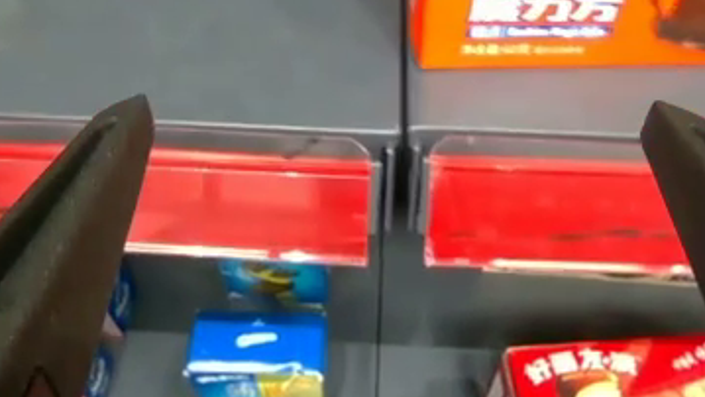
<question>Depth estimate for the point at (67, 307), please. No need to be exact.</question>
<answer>9 centimeters</answer>
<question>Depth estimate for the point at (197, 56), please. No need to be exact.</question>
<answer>24 centimeters</answer>
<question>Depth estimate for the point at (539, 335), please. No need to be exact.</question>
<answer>64 centimeters</answer>
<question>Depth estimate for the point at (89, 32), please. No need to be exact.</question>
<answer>25 centimeters</answer>
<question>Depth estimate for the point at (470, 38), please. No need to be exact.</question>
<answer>23 centimeters</answer>
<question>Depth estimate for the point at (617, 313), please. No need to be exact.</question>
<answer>65 centimeters</answer>
